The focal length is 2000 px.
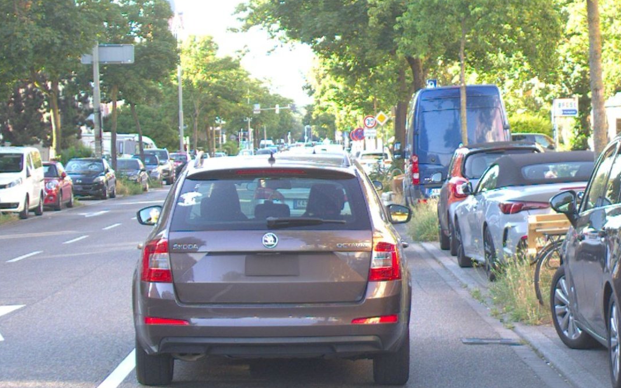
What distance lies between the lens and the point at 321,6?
5302 centimetres

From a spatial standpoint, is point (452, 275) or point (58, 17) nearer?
point (452, 275)

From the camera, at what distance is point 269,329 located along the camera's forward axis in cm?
1141

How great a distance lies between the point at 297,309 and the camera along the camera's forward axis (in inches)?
449

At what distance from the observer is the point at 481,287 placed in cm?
2203

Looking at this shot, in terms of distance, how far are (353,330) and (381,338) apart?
0.18 metres

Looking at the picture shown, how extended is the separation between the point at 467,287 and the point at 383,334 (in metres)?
10.7

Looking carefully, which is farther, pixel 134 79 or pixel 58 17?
pixel 134 79

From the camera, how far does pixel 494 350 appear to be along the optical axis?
14996 mm

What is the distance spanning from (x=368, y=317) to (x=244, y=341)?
0.72 m

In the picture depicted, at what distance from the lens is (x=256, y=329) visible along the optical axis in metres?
11.4

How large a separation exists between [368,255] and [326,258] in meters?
0.24

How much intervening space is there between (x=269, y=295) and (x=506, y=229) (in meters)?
10.8

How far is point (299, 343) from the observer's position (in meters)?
11.4

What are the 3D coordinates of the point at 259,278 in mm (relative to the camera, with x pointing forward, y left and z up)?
(11431, 291, -480)

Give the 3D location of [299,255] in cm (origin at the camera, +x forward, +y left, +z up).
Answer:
(1140, 6, -35)

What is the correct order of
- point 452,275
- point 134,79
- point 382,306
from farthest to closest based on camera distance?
point 134,79 > point 452,275 > point 382,306

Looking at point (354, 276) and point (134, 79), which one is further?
point (134, 79)

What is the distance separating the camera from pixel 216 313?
37.5 ft

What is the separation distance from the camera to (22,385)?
12.7 m

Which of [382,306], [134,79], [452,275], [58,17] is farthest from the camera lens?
[134,79]

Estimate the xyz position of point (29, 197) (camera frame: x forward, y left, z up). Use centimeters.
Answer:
(5024, 704, -8)

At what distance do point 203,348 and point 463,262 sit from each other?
49.9 ft
